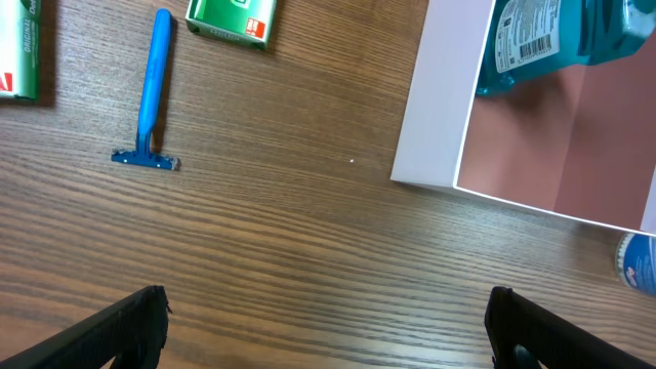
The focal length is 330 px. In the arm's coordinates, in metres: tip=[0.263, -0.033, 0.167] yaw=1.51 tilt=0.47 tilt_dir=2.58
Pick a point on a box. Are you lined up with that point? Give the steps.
Box: at (545, 149)
Where the gripper would land: (274, 215)
Offset right in the picture ≈ 0.272 m
Offset up in the picture ≈ 0.061 m
Picture right, in the arm's axes = (cos(yaw), sin(yaw)) = (cos(1.51), sin(1.51)) = (0.061, 0.998)
Picture up, in the arm's axes = (-sin(yaw), cos(yaw)) = (-0.998, 0.061)
Move = offset right · picture right + offset up · picture up = 0.272 · (0.061, 0.998) + 0.061 · (-0.998, 0.061) = (-0.044, 0.275) m
Target = tip + move = (0.263, -0.033) + (-0.044, 0.275) = (0.219, 0.242) m
Length of the move = √((-0.044)² + 0.275²) = 0.278 m
Lined up (within 0.02 m)? 0.278 ≥ 0.02, so no
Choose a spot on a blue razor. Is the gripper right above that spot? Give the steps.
Blue razor: at (141, 158)
Where the gripper would land: (274, 215)
Offset right in the picture ≈ -0.096 m
Offset up in the picture ≈ 0.045 m
Picture right, in the arm's axes = (cos(yaw), sin(yaw)) = (cos(1.51), sin(1.51)) = (0.061, 0.998)
Picture up, in the arm's axes = (-sin(yaw), cos(yaw)) = (-0.998, 0.061)
Move = offset right · picture right + offset up · picture up = -0.096 · (0.061, 0.998) + 0.045 · (-0.998, 0.061) = (-0.051, -0.093) m
Target = tip + move = (0.263, -0.033) + (-0.051, -0.093) = (0.212, -0.126) m
Length of the move = √((-0.051)² + (-0.093)²) = 0.106 m
Lined up (within 0.02 m)? 0.106 ≥ 0.02, so no
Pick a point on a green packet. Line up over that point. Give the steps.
Green packet: at (236, 21)
Where the gripper would land: (274, 215)
Offset right in the picture ≈ -0.030 m
Offset up in the picture ≈ 0.141 m
Picture right, in the arm's axes = (cos(yaw), sin(yaw)) = (cos(1.51), sin(1.51)) = (0.061, 0.998)
Picture up, in the arm's axes = (-sin(yaw), cos(yaw)) = (-0.998, 0.061)
Move = offset right · picture right + offset up · picture up = -0.030 · (0.061, 0.998) + 0.141 · (-0.998, 0.061) = (-0.143, -0.021) m
Target = tip + move = (0.263, -0.033) + (-0.143, -0.021) = (0.120, -0.054) m
Length of the move = √((-0.143)² + (-0.021)²) = 0.145 m
Lined up before moving (within 0.02 m)? 0.145 ≥ 0.02, so no
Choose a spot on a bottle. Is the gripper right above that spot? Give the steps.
Bottle: at (549, 35)
Where the gripper would land: (274, 215)
Offset right in the picture ≈ 0.175 m
Offset up in the picture ≈ 0.130 m
Picture right, in the arm's axes = (cos(yaw), sin(yaw)) = (cos(1.51), sin(1.51)) = (0.061, 0.998)
Picture up, in the arm's axes = (-sin(yaw), cos(yaw)) = (-0.998, 0.061)
Move = offset right · picture right + offset up · picture up = 0.175 · (0.061, 0.998) + 0.130 · (-0.998, 0.061) = (-0.119, 0.183) m
Target = tip + move = (0.263, -0.033) + (-0.119, 0.183) = (0.144, 0.150) m
Length of the move = √((-0.119)² + 0.183²) = 0.218 m
Lined up (within 0.02 m)? 0.218 ≥ 0.02, so no
